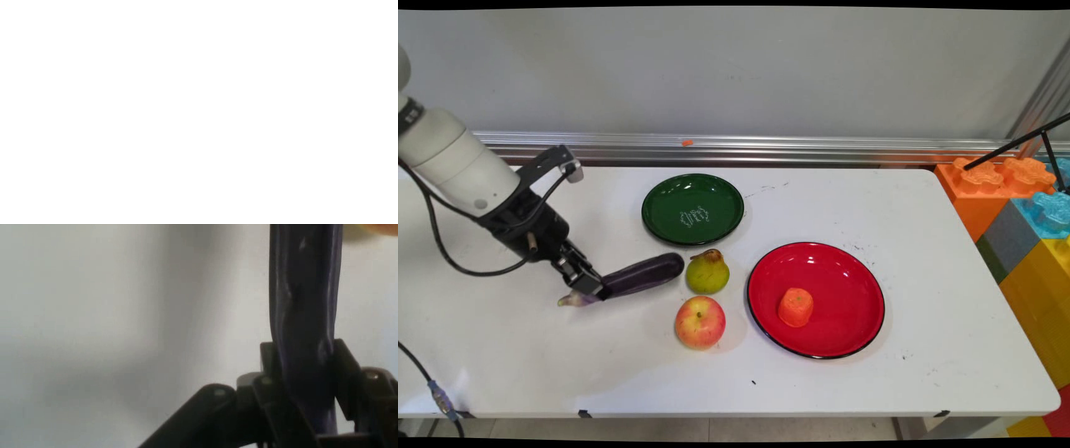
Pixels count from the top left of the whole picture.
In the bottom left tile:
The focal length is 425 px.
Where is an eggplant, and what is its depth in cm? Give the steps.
Pixel: (307, 280)
Edges: (269, 276), (339, 279)
Apparent size = √((339 − 269)² + (279 − 276)²) = 70 px
Actual size ≈ 2.8 cm
Depth = focal length × actual size / apparent size = 425 × 2.8 / 70 = 17.0 cm
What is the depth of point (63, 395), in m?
0.268
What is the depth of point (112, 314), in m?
0.278
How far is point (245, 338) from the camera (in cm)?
30.4
